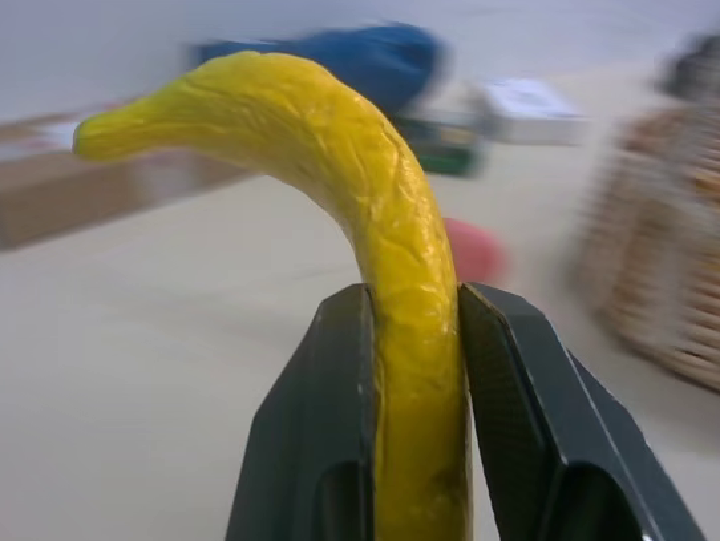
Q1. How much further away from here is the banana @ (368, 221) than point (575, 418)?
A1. 0.033 metres

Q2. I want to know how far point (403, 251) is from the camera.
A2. 0.091 metres

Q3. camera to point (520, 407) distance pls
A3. 0.066 metres

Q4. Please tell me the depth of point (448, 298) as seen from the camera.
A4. 0.089 metres

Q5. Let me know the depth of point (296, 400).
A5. 0.066 metres

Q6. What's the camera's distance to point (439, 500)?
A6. 0.078 metres

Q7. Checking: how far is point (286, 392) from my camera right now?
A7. 0.067 metres

